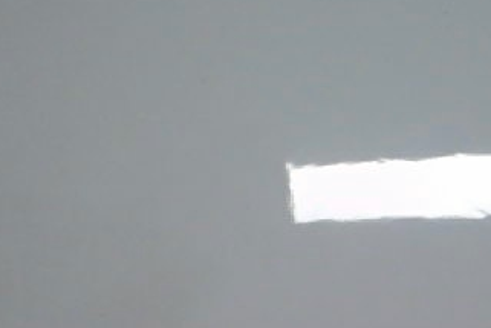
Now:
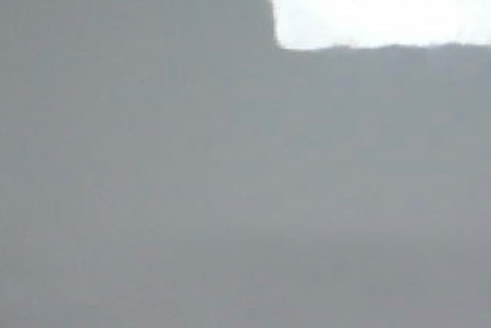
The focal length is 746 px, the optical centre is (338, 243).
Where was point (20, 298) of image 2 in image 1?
out of view
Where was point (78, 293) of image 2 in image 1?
[59, 224]
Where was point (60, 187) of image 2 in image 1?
[49, 126]
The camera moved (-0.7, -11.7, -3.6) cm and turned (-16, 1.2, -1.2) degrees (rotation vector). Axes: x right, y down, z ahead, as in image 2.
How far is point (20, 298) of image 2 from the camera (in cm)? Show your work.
Same point in image 1: out of view, so can't triangulate
Depth by eye ≈ 33.2 cm
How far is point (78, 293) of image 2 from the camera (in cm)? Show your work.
Same point in image 1: (59, 224)
Lens distortion: small
Corrected for the turn = (59, 224) rotated by (16, -1.2, 1.2) degrees = (29, 1)
Parallax in y = 1 - 293 = -292 px
Pixels from centre = 1 - 243 = -242 px
Depth = (focal length · move down - pixels from centre · move ahead) / parallax = (746 · (-11.7) - (-242) · (-3.6)) / (-292) = (-8728.2 - 871.2) / (-292) = -9599.4 / (-292) = 32.9 cm
